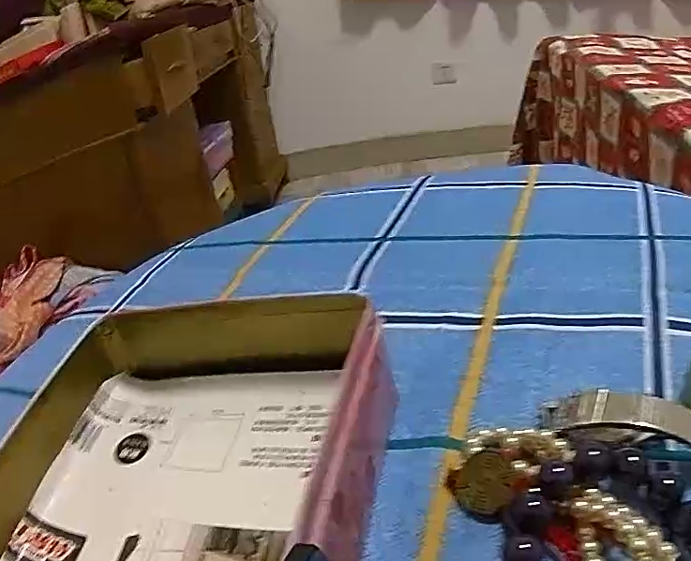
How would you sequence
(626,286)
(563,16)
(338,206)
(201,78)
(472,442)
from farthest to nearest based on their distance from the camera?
(563,16) → (201,78) → (338,206) → (626,286) → (472,442)

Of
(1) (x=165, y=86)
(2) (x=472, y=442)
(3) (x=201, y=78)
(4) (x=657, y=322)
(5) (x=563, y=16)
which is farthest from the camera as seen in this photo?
(5) (x=563, y=16)

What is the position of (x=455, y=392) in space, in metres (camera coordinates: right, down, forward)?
(0.045, 0.046, 0.230)

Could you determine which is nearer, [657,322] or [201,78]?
[657,322]

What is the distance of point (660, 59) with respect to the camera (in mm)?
870

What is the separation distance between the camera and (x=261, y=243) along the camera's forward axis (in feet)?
1.251

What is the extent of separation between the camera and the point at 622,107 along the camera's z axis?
714mm

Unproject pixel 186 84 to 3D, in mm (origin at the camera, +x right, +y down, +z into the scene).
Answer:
(-378, -450, 1233)

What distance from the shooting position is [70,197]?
3.751 feet

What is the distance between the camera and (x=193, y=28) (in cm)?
139.5

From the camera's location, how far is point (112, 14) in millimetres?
1286

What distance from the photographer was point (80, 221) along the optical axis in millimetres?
1172

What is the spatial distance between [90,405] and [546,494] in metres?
0.213

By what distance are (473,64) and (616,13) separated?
584 mm

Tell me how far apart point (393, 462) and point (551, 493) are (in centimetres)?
6.6

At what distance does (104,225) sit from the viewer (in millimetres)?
1177

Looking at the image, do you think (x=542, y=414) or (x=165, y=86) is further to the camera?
(x=165, y=86)

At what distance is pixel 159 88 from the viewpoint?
42.63 inches

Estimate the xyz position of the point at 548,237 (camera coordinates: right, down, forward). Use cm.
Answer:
(11.3, -2.7, 31.4)

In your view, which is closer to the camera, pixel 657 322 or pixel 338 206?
pixel 657 322

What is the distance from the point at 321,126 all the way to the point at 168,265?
194.3 cm

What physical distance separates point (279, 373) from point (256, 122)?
1808mm

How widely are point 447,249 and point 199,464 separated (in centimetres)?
17.8
